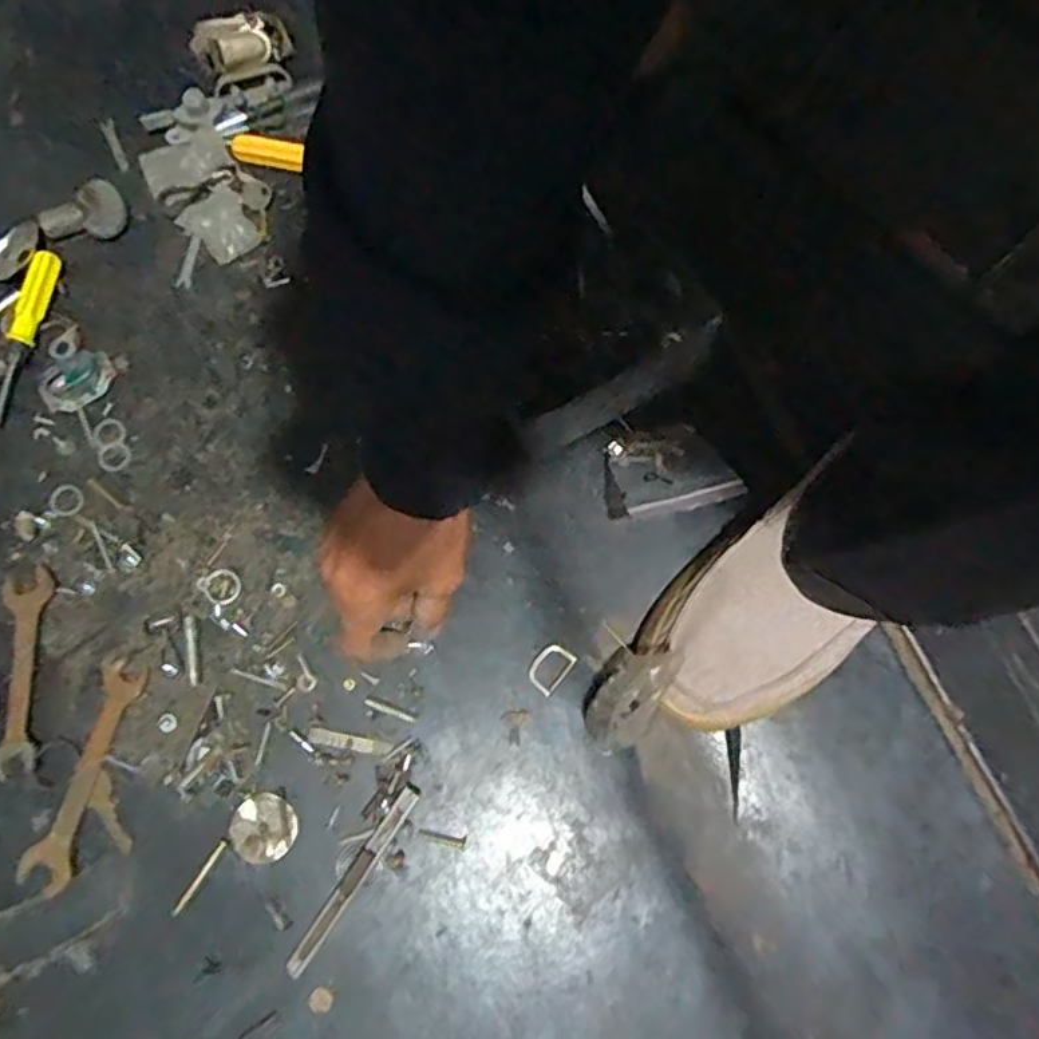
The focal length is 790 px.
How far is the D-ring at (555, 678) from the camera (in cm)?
50.1
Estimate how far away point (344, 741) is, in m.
0.485
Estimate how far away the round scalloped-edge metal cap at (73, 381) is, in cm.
55.0
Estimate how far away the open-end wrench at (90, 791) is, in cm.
47.8
